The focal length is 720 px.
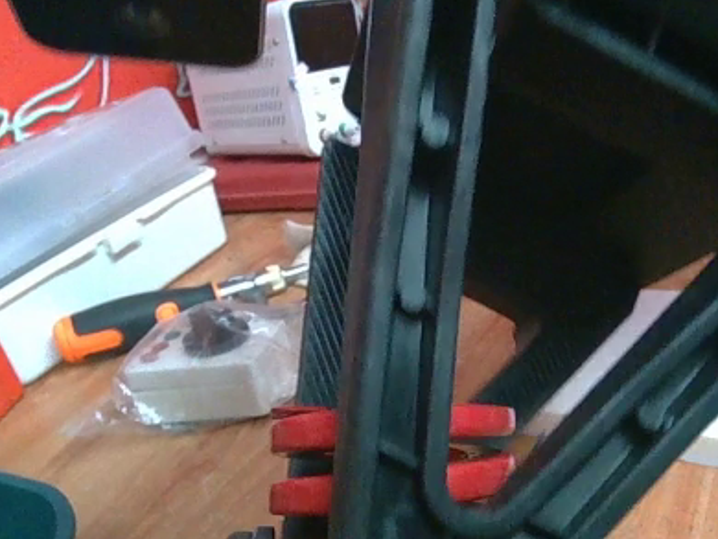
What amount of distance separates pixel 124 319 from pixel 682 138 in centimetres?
48.3

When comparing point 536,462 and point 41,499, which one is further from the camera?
point 41,499

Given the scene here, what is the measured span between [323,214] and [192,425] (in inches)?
12.34

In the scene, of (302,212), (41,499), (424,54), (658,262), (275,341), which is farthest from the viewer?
(302,212)

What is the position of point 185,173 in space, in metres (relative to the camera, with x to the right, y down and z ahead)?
(-0.151, -0.083, 0.640)

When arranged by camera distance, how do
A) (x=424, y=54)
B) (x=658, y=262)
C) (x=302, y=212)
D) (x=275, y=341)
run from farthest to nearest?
(x=302, y=212), (x=275, y=341), (x=658, y=262), (x=424, y=54)

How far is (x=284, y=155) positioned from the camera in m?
0.740

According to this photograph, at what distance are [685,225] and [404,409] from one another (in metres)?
0.071

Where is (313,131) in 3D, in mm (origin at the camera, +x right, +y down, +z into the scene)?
(-42, -131, 696)

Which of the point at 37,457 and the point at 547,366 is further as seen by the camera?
the point at 37,457

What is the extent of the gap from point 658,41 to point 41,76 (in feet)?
2.484

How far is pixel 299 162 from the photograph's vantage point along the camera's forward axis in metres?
0.720

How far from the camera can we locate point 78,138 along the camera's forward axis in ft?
1.839

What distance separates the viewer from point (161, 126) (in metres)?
0.625

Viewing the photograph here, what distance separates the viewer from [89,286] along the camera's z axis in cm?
55.0

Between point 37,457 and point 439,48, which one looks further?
point 37,457

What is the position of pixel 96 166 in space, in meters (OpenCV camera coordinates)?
(-0.202, -0.079, 0.567)

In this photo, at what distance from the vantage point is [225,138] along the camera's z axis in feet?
2.625

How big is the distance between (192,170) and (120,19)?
0.545 metres

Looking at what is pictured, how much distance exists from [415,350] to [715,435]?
26.6 centimetres

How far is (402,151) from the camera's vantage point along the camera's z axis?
63 millimetres

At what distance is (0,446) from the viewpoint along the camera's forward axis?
1.476 ft

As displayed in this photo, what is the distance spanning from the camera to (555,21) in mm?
71
